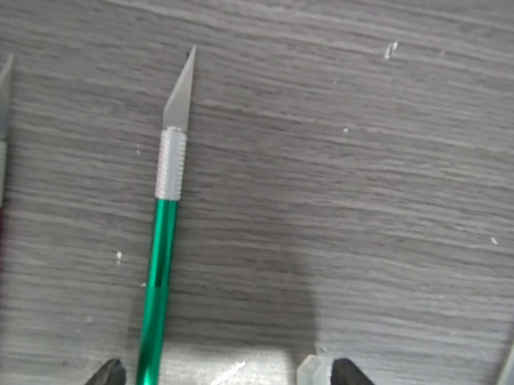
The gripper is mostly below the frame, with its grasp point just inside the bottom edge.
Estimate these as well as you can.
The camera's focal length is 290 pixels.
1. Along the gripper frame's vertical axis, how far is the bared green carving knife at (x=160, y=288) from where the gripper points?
25 mm up
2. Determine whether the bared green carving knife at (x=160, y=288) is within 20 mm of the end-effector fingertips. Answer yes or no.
No
